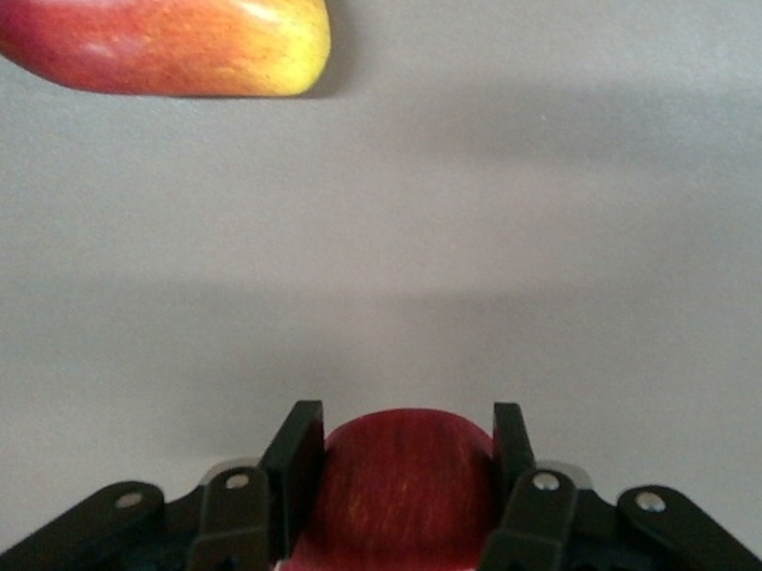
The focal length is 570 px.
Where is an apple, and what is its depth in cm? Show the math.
Pixel: (405, 511)
Opposite edges: (318, 496), (495, 496)
Span in the image = 495 - 318 = 177 px
Physical span ≈ 3.9 cm
Distance = focal length × physical span / span in the image = 570 × 3.9 / 177 = 12.6 cm
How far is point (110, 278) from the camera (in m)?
0.24
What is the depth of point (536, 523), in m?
0.10
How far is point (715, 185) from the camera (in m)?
0.25
